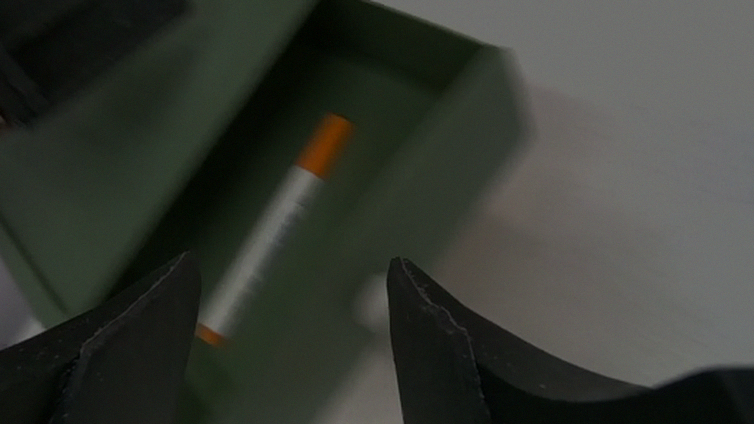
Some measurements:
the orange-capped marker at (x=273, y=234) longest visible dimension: 12.6 centimeters.
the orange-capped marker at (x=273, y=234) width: 1.8 centimeters.
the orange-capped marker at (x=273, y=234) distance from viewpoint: 26.6 centimeters.
